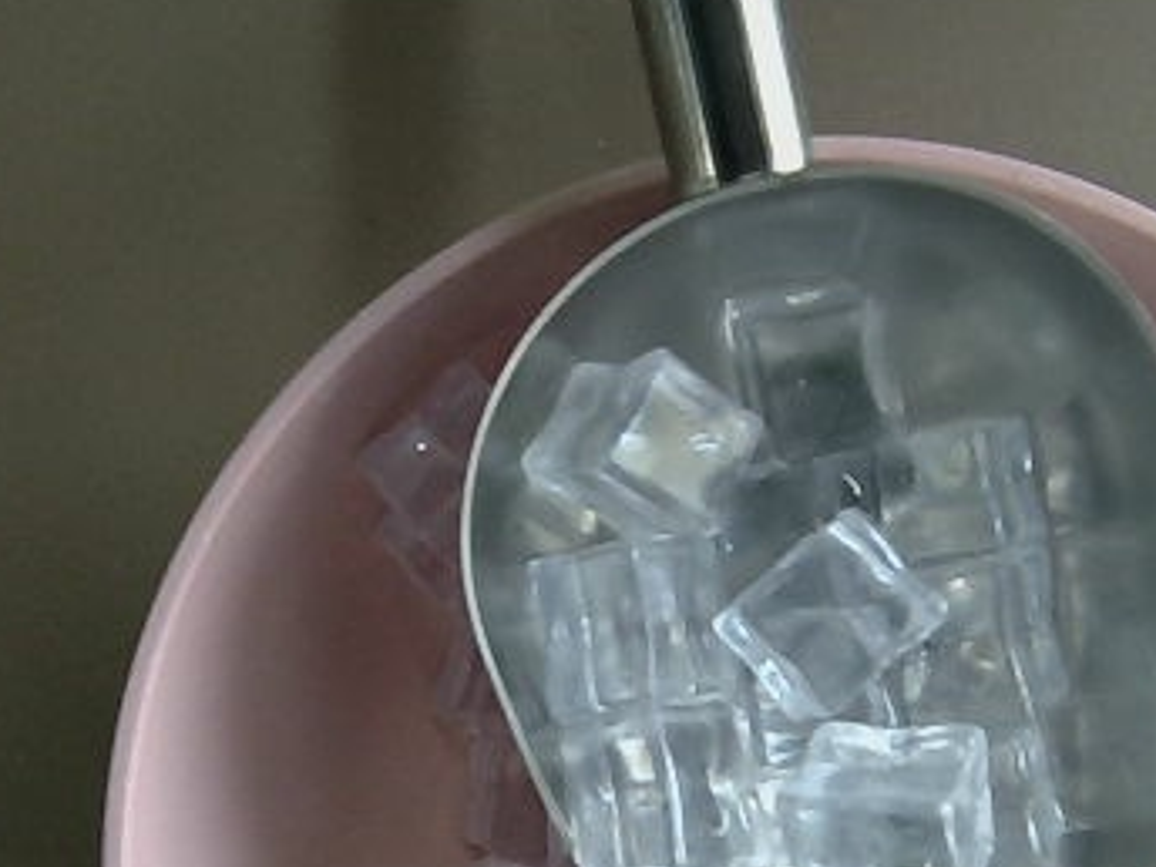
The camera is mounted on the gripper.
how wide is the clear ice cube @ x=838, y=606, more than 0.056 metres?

Nope.

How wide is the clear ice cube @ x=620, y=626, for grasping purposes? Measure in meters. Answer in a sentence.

Side to side, the width of the clear ice cube @ x=620, y=626 is about 0.025 metres.

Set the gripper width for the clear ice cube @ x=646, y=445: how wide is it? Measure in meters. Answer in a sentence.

The clear ice cube @ x=646, y=445 measures 0.026 metres across.

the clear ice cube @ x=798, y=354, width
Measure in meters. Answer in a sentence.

The physical width of the clear ice cube @ x=798, y=354 comes out to 0.019 metres.

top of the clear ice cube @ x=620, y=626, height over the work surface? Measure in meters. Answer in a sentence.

Measured up from the work surface, the highest point of the clear ice cube @ x=620, y=626 is at 0.093 metres.

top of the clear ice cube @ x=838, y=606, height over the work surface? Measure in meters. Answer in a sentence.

The top of the clear ice cube @ x=838, y=606 is 0.104 metres above the work surface.

